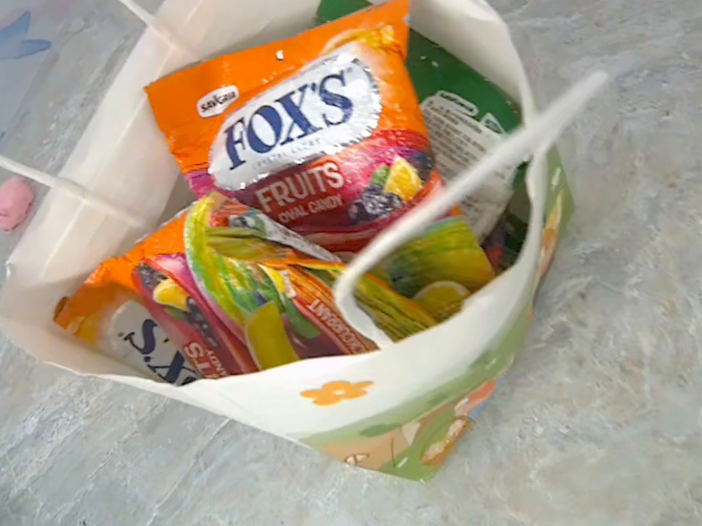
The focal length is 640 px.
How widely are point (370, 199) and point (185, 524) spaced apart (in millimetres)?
348

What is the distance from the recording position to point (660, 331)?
1.356 ft

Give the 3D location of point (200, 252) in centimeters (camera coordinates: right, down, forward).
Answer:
(-6.1, -0.5, 26.5)

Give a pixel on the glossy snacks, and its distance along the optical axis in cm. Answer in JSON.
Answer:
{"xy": [302, 118], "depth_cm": 26.9}

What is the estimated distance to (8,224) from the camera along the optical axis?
642mm

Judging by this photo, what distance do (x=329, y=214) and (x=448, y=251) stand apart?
0.177 feet

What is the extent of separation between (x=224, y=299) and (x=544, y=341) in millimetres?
253

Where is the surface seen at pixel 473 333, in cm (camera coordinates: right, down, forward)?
(4.4, 2.3, 23.0)

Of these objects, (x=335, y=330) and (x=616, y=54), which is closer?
(x=335, y=330)

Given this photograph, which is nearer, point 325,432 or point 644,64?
point 325,432

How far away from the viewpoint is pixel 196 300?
276 millimetres

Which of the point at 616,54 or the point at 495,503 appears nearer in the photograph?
the point at 495,503

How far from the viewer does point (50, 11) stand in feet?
2.466

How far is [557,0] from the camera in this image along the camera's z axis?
0.487 m

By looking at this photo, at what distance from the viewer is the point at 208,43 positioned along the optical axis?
0.293m

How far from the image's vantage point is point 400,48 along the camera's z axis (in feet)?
0.822

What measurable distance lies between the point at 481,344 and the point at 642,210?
24.4 centimetres

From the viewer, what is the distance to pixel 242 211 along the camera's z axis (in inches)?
10.35
